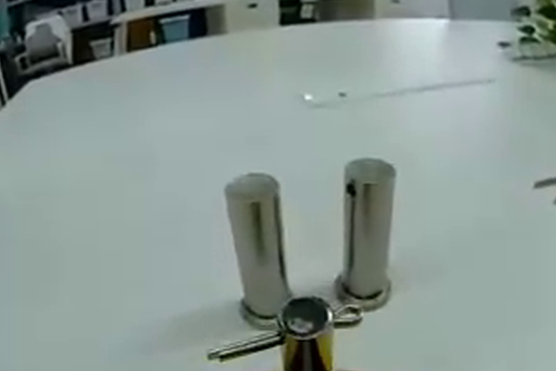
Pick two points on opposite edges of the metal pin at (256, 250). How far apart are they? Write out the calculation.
Real span: about 1.8 cm
Endpoints: (236, 253), (283, 248)
Span in the image = sqrt((283 - 236)^2 + (253 - 248)^2) = 47 px
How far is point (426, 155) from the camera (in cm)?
29.2
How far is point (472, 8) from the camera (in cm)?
117.4
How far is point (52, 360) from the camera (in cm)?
14.4
